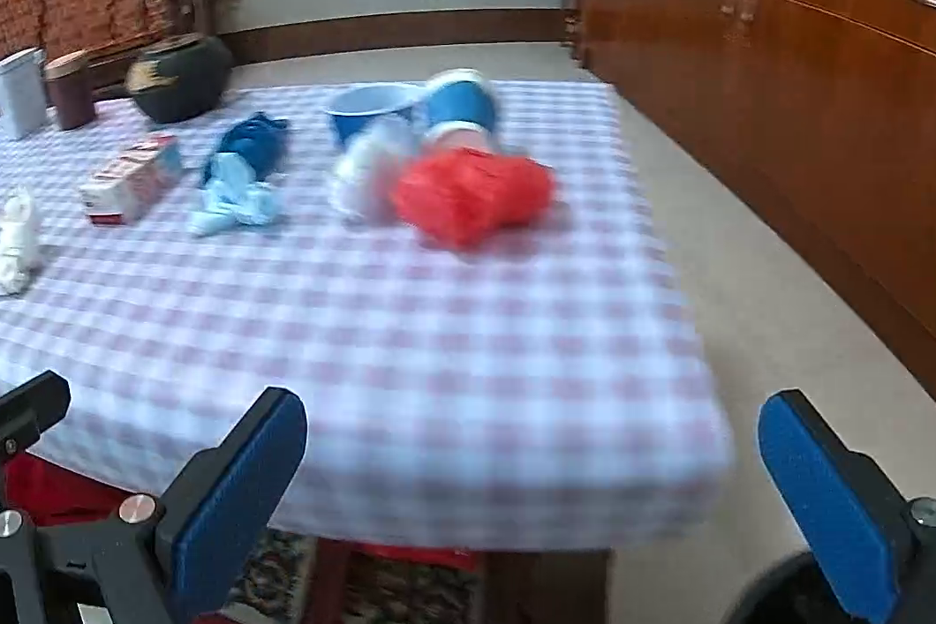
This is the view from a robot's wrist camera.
* **the red plastic bag span (millimeters):** 93
* **which farther the blue cup at pixel (459, 99) vs the red plastic bag:** blue cup
* **the red plastic bag width (millimeters):** 61
